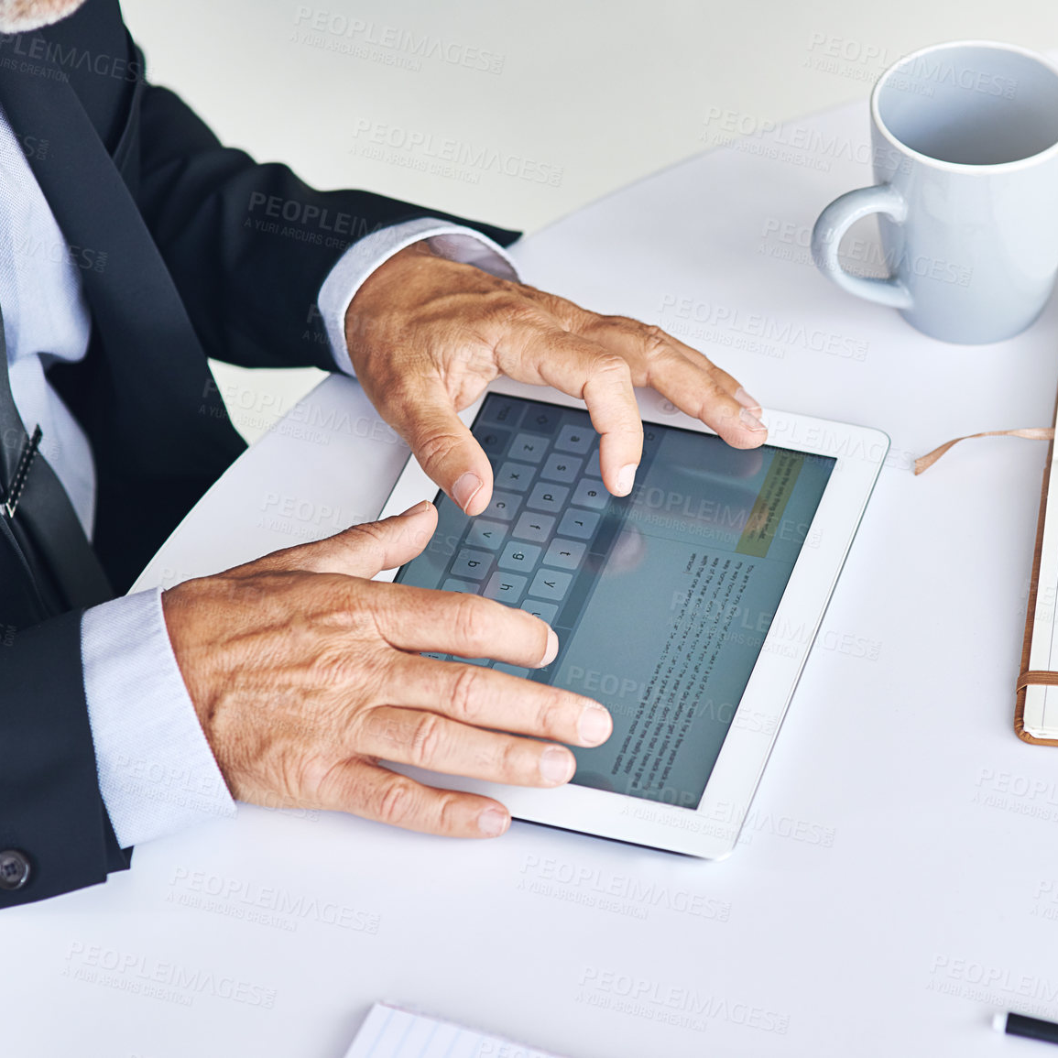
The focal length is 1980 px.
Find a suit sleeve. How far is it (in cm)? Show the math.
Location: (251, 238)
Opposite edges: (140, 127), (333, 362)
Size in the image = sqrt((333 - 140)**2 + (362 - 127)**2) = 304 px
True size ~ 17.9 cm
Depth = focal length * true size / size in the image = 1980 * 17.9 / 304 = 116.6 cm
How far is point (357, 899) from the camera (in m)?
0.847
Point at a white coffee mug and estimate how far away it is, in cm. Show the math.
Location: (965, 190)
Opposite edges: (933, 336), (997, 45)
Size in the image = sqrt((997 - 933)**2 + (336 - 45)**2) = 298 px
True size ~ 14.7 cm
Depth = focal length * true size / size in the image = 1980 * 14.7 / 298 = 97.7 cm
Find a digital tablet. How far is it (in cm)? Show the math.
Location: (656, 598)
Opposite edges: (641, 394), (689, 851)
Size in the image = sqrt((689 - 641)**2 + (851 - 394)**2) = 460 px
True size ~ 21.5 cm
Depth = focal length * true size / size in the image = 1980 * 21.5 / 460 = 92.5 cm
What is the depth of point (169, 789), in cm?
86.8
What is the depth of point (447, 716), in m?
0.889
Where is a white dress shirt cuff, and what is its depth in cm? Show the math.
Location: (147, 725)
Opposite edges: (114, 602), (172, 830)
Size in the image = sqrt((172 - 114)**2 + (830 - 602)**2) = 235 px
True size ~ 10.5 cm
Depth = focal length * true size / size in the image = 1980 * 10.5 / 235 = 88.5 cm
